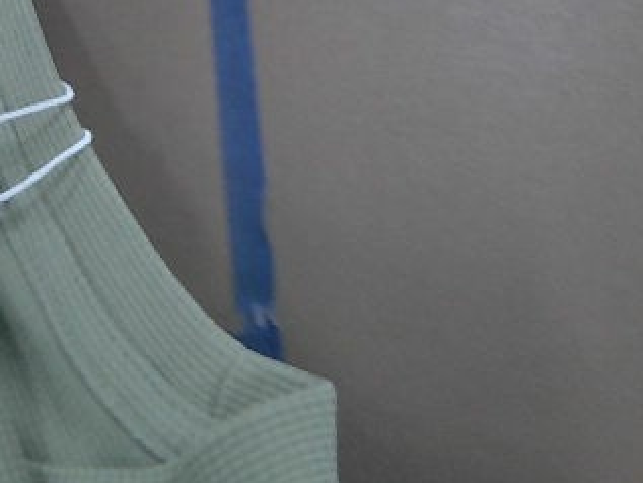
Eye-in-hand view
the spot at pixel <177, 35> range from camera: 0.233 meters
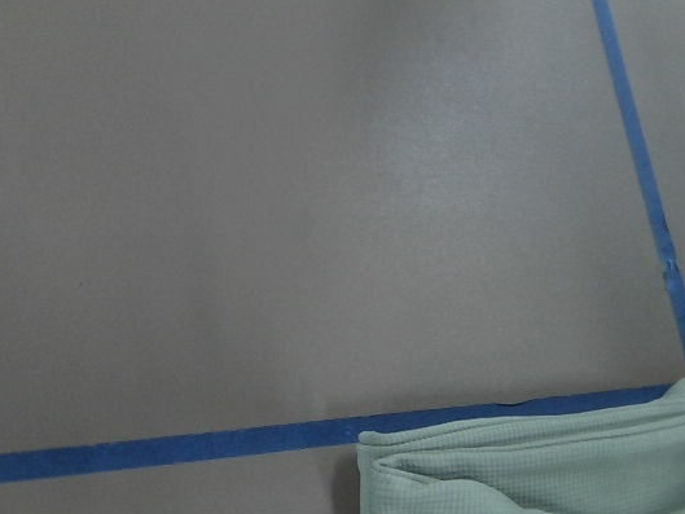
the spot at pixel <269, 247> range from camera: 0.250 meters
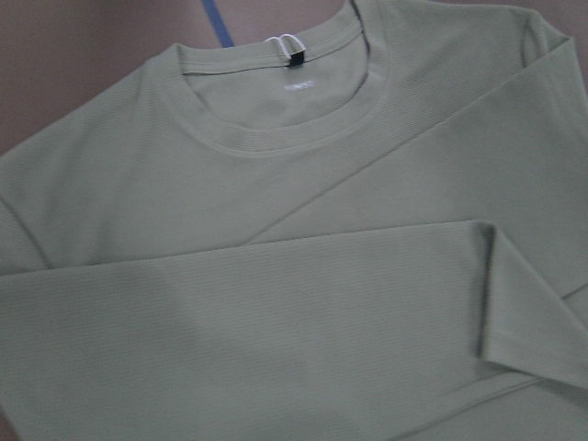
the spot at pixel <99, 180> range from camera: 0.302 meters
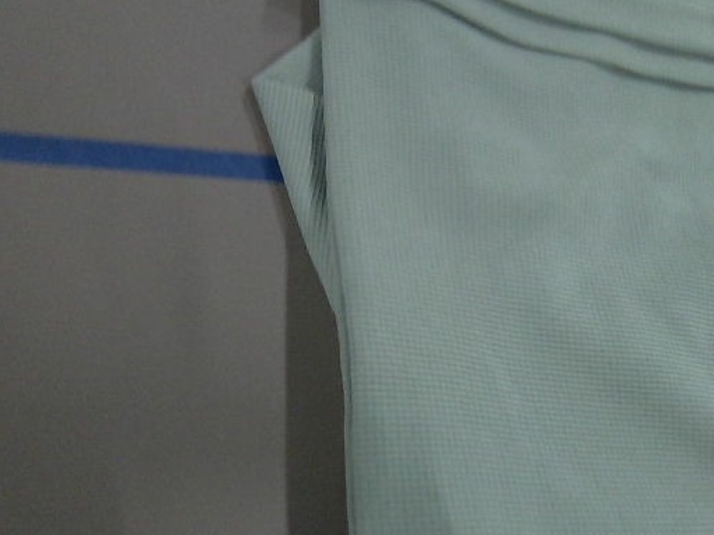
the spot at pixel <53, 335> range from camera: 0.193 meters
